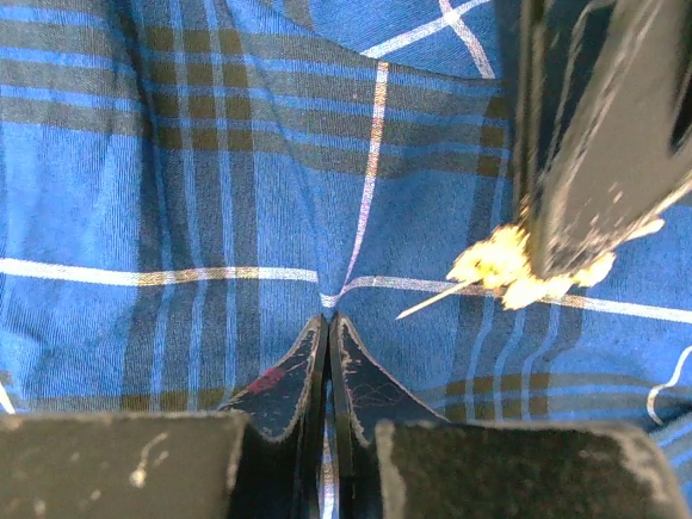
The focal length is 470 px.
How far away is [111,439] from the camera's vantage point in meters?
0.033

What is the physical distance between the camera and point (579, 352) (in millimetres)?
147

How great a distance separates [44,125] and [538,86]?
11.4cm

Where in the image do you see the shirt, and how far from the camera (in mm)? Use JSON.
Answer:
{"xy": [138, 153], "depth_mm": 120}

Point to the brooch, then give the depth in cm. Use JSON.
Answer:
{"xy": [518, 270], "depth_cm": 10.5}

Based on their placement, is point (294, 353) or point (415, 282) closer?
point (294, 353)

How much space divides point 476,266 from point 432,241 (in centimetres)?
2.8

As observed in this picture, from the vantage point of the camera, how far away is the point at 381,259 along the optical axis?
0.465 feet

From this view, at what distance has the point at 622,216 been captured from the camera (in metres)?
0.089

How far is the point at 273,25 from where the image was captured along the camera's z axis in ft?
0.418

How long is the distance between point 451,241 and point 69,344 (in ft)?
0.364

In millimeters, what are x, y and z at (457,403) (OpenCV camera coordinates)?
(36, 46, 150)

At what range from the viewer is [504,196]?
13.9 centimetres

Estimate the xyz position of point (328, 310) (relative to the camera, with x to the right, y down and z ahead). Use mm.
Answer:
(-5, 15, 141)

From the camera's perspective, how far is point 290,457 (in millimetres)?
43

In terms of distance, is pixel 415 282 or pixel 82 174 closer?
pixel 82 174

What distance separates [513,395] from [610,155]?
101mm

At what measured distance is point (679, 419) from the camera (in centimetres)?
15.8
